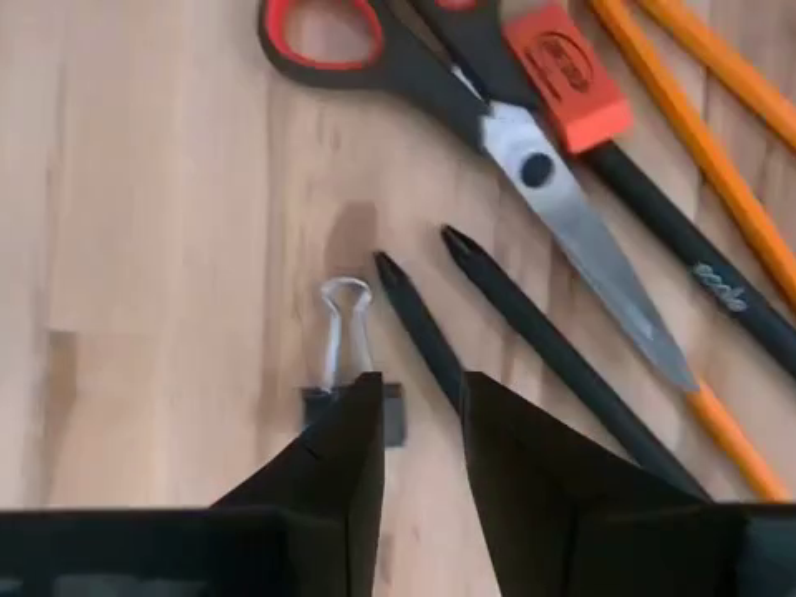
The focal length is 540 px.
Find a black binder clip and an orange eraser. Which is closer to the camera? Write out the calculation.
Black binder clip: pixel (347, 359), depth ≈ 18.0 cm
Orange eraser: pixel (564, 70), depth ≈ 15.9 cm
Depths: 15.9 < 18.0
Answer: orange eraser
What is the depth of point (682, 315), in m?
0.166
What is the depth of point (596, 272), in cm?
16.7
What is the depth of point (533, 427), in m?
0.079
